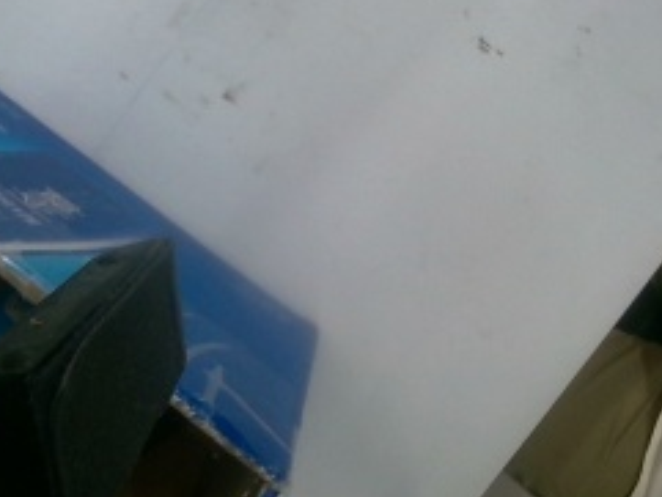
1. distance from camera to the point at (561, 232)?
About 339 mm from the camera.
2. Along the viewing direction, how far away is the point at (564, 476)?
Roughly 497 mm.
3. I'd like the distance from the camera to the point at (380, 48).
Maybe 326 mm.
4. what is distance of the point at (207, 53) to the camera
Around 326 mm.
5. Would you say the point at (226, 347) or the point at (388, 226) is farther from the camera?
The point at (388, 226), by depth.
